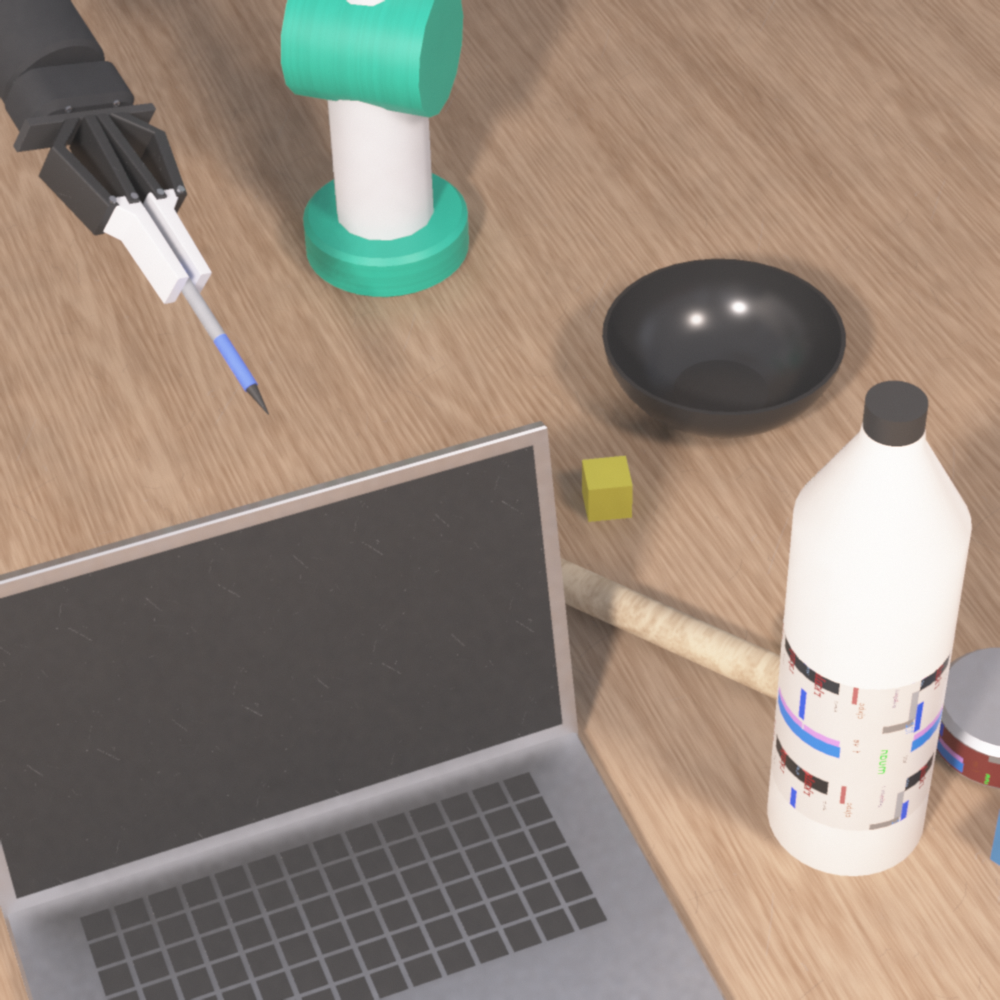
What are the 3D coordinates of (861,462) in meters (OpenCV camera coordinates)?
(0.174, -0.018, 1.147)

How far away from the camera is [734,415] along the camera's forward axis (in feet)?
4.964

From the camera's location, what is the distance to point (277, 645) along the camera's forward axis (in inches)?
50.18

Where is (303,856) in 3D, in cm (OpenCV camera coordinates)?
(-10.9, 19.7, 131.9)

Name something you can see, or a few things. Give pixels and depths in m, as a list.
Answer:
- pen (222, 342): 1.369 m
- bottle (867, 643): 1.187 m

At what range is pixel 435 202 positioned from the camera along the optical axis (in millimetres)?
1712

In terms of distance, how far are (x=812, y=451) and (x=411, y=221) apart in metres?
0.333

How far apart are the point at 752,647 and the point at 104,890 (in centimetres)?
40.0

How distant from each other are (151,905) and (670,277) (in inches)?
22.93

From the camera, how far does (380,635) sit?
4.252 feet

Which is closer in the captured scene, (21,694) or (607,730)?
(21,694)

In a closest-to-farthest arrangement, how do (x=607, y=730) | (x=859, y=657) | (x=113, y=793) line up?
(x=859, y=657), (x=113, y=793), (x=607, y=730)

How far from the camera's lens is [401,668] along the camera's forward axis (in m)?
1.312

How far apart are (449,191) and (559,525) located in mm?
320

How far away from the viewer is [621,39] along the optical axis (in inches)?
75.64

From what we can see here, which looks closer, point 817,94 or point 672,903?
point 672,903

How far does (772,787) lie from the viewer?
1324mm

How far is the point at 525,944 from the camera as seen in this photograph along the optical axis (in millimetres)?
1274
